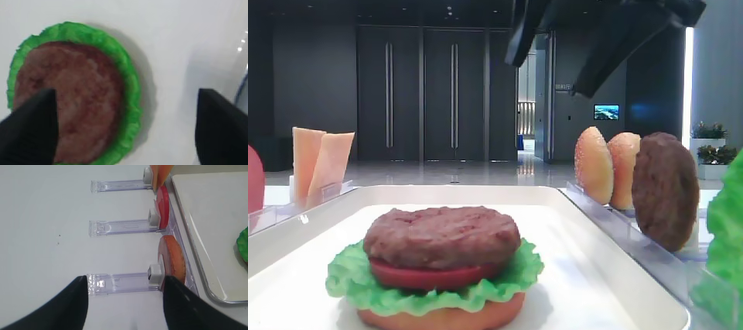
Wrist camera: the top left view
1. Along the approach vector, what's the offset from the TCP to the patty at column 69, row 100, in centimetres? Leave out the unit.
9.0
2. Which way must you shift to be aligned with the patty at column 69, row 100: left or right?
left
